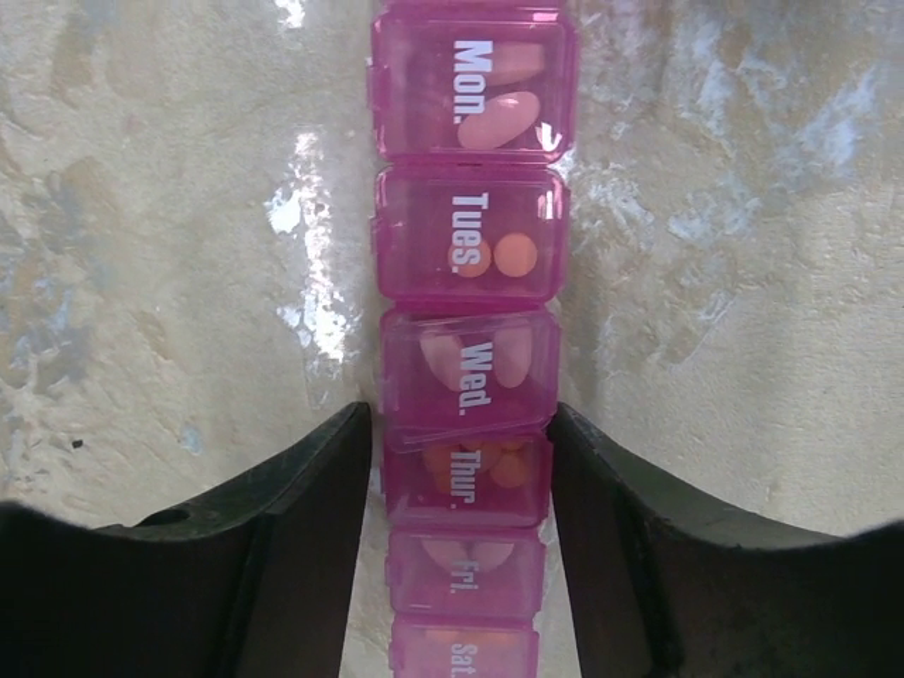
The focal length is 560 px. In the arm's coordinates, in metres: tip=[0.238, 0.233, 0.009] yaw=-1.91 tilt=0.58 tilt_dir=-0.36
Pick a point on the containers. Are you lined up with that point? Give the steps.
Containers: pixel (466, 254)
Spot straight below the gripper: (458, 414)
Gap right in the image: about 0.001 m
Gap up in the image: about 0.045 m
Image right, in the arm's axes = (cos(yaw), sin(yaw)) = (cos(-1.91), sin(-1.91)) = (-0.333, -0.943)
Image up, in the arm's axes = (-sin(yaw), cos(yaw)) = (0.943, -0.333)
Move = gap right * image right + gap up * image up = 0.001 * (-0.333, -0.943) + 0.045 * (0.943, -0.333) = (0.042, -0.016) m
Goal = tip + move = (0.238, 0.233) + (0.042, -0.016) = (0.280, 0.217) m
Length of the move = sqrt(0.042^2 + (-0.016)^2) = 0.045 m
Lined up (within 0.02 m)? 0.045 >= 0.02, so no
